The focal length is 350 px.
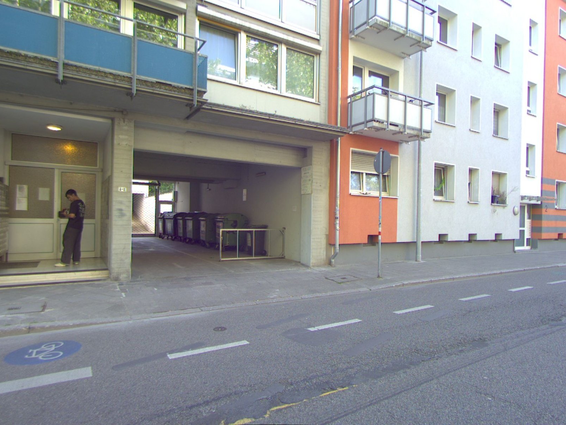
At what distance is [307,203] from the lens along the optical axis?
10156mm

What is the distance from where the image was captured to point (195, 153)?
884 centimetres

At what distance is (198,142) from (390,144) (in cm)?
632

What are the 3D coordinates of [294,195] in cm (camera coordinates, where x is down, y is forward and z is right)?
(-51, 1109, 35)

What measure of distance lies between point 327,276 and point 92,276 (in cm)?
537

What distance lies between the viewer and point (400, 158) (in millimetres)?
11884

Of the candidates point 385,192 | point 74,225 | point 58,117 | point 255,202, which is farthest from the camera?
point 255,202

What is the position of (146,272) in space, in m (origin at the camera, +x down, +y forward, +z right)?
(1.32, 7.97, -3.17)

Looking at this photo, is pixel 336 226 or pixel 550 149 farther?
pixel 550 149

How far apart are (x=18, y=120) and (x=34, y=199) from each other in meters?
1.96

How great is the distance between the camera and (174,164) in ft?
42.9

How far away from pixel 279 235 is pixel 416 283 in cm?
483

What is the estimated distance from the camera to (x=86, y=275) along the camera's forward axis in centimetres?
732

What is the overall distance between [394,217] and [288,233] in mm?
3586

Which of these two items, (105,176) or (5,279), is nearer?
(5,279)

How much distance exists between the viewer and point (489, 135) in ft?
48.5

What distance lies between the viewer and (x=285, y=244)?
37.5 ft

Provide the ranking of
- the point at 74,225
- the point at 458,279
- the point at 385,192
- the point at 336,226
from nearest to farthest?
the point at 74,225
the point at 458,279
the point at 336,226
the point at 385,192

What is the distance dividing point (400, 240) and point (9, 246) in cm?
1144

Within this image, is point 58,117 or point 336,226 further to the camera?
point 336,226

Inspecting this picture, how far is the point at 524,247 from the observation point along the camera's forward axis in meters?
16.8

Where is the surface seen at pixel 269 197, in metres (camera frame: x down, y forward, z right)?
(-0.50, 12.40, -0.48)

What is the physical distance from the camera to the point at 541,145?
56.4 feet
